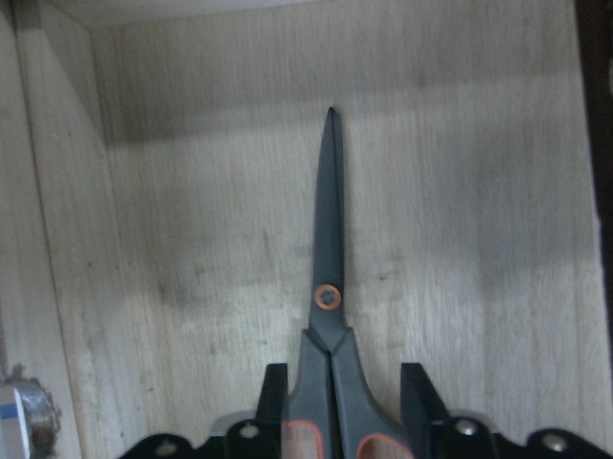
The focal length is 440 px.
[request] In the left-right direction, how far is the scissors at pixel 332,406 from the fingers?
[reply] Something like 0.002 m to the left.
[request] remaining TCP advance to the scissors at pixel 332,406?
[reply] 0.028 m more.
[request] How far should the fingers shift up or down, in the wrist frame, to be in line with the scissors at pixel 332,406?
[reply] A correction of 0.021 m down.
